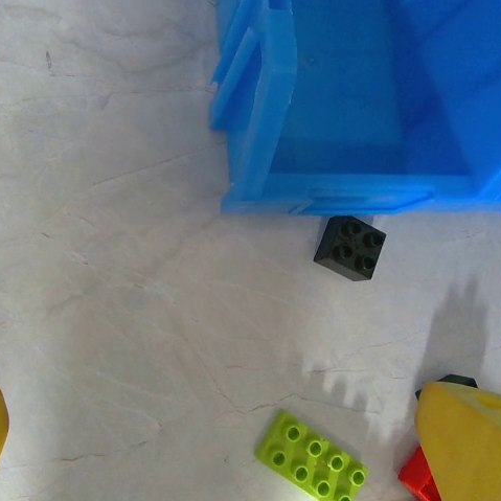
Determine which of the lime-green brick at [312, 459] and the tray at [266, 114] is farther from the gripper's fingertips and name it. the lime-green brick
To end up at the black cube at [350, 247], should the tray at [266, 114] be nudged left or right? right
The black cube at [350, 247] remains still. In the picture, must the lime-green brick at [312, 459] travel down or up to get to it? up
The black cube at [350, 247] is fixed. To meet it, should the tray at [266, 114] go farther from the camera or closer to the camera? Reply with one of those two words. farther
